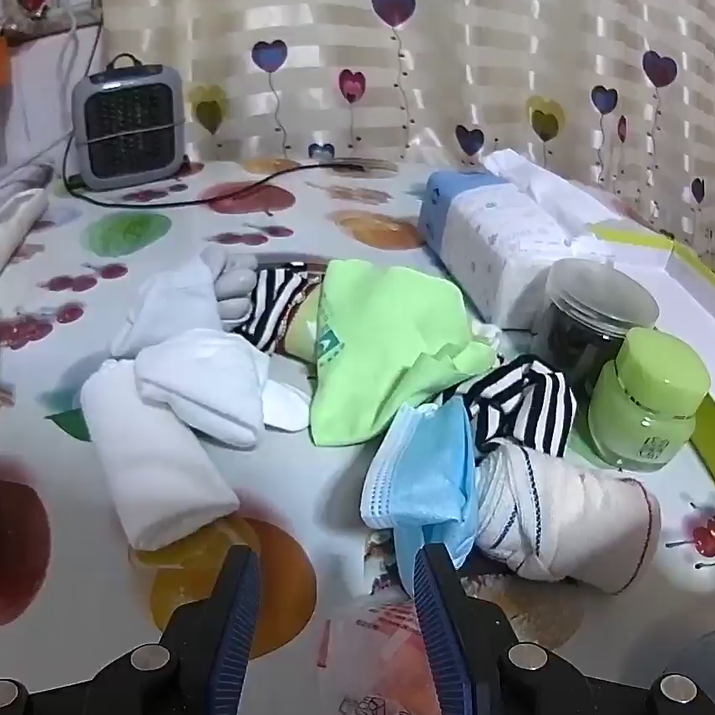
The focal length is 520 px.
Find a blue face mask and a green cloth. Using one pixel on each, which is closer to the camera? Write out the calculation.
Blue face mask: pixel (420, 478), depth ~ 16.2 cm
Green cloth: pixel (392, 331), depth ~ 24.4 cm
Depths: 16.2 < 24.4
Answer: blue face mask
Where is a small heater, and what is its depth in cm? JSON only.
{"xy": [128, 116], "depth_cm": 42.7}
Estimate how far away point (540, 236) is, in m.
0.279
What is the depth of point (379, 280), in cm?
25.6
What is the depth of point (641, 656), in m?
0.169
